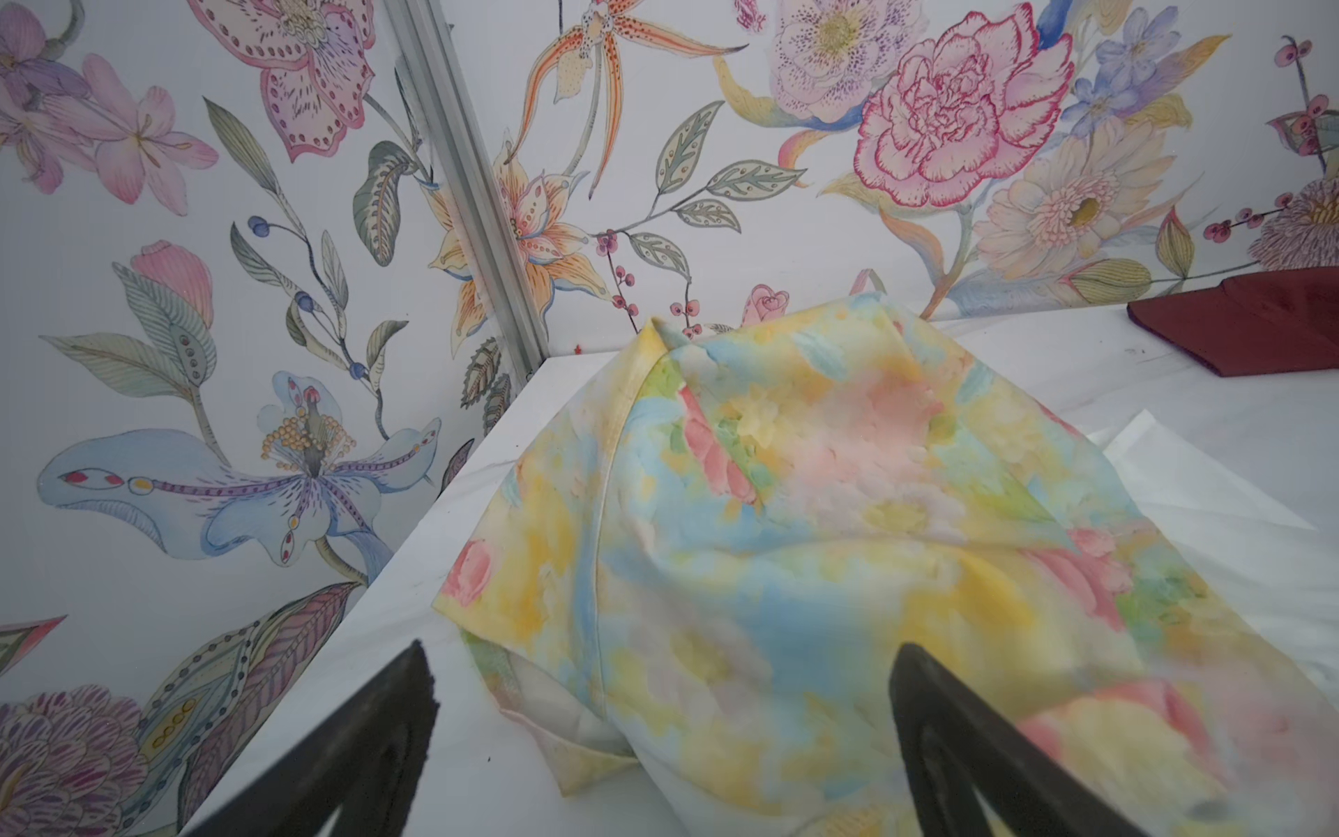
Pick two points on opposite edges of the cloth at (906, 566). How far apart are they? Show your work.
Real size ~ 31.1 cm
Edges: (452, 566), (1188, 566)
Size in pixels = 1188 - 452 = 736 px
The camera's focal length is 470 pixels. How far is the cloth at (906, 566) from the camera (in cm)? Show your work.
Depth = focal length * real size / size in pixels = 470 * 31.1 / 736 = 19.9 cm
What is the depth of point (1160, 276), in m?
0.425
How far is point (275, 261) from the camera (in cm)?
30.7
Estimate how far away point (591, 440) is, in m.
0.195
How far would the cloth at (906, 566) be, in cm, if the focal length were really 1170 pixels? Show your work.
Depth = focal length * real size / size in pixels = 1170 * 31.1 / 736 = 49.4 cm
